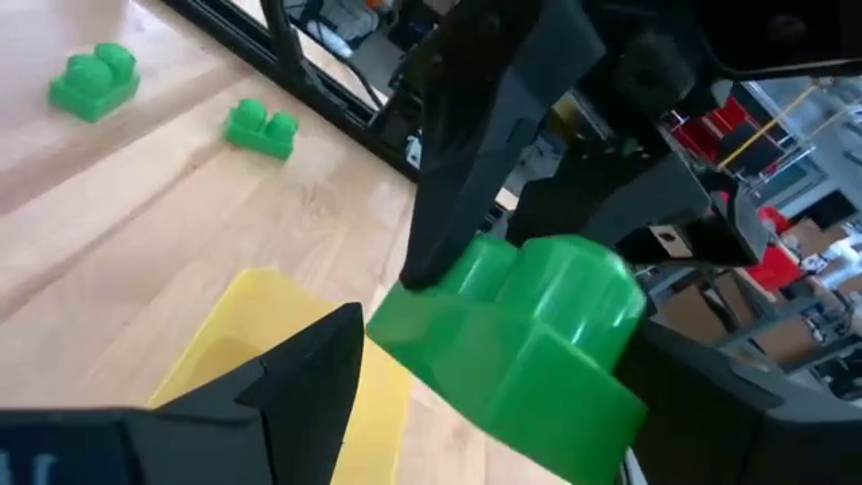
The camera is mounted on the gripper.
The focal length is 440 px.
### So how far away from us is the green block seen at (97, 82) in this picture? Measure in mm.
Around 318 mm.

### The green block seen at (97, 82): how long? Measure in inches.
About 2.6 in.

